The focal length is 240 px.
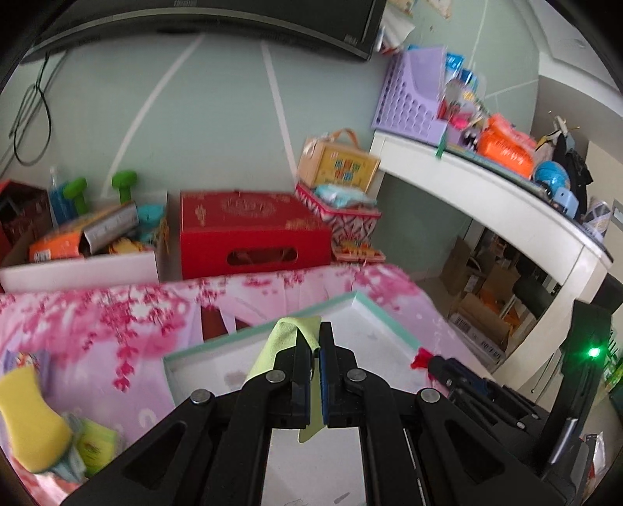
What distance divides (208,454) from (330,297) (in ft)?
1.156

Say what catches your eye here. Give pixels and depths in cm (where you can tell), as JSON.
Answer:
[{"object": "shallow white tray", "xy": [374, 331], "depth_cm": 34.1}, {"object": "red box", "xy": [253, 234], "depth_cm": 45.3}, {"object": "yellow sponge", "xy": [29, 420]}, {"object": "pink blossom-print cover", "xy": [117, 311], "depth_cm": 25.0}, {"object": "lime-green cloth", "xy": [286, 335], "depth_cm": 11.7}]

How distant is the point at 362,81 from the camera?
573 mm

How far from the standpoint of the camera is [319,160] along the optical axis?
0.584 m

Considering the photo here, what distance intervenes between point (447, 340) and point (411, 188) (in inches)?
31.75

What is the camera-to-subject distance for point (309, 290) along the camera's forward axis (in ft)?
1.299

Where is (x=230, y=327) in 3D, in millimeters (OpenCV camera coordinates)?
(-104, 78, 295)

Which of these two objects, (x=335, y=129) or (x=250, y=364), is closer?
(x=250, y=364)

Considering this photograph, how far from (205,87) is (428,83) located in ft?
1.883

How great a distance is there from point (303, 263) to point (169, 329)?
1.074 feet

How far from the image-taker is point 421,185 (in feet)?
1.796

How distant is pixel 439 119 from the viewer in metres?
0.455

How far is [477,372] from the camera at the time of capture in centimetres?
30.5

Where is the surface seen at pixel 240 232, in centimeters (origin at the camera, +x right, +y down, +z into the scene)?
(-13.2, -6.7, 43.9)

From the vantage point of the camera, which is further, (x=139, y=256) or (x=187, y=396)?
(x=139, y=256)

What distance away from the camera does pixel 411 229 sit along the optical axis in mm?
1130

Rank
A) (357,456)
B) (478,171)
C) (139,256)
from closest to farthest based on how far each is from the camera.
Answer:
(357,456) → (139,256) → (478,171)

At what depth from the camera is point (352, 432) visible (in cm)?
20.6
